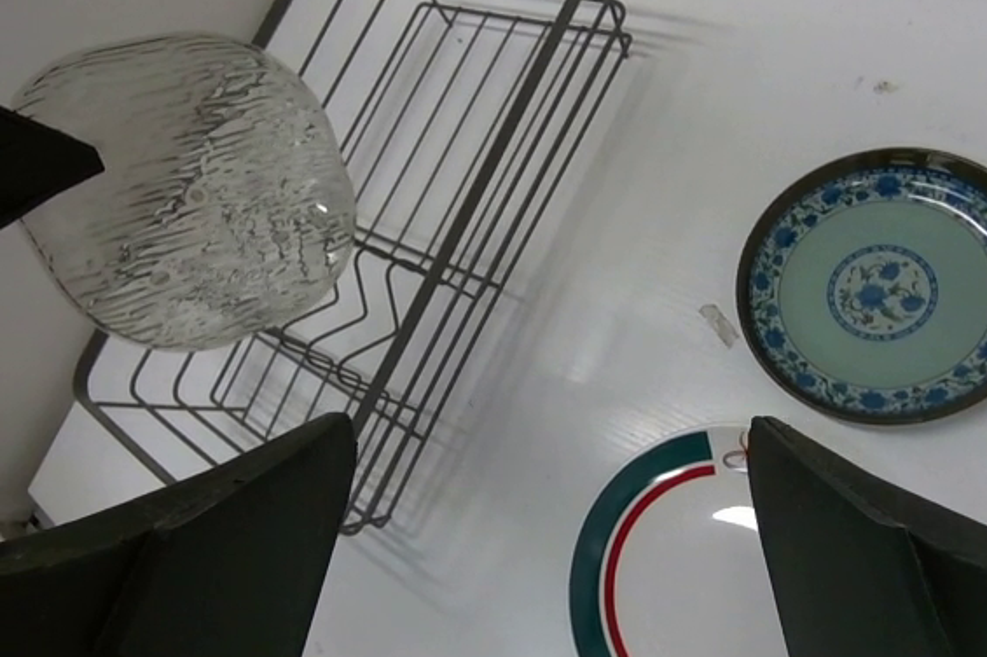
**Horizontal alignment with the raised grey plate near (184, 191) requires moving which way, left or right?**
left

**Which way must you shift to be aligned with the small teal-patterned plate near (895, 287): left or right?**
right

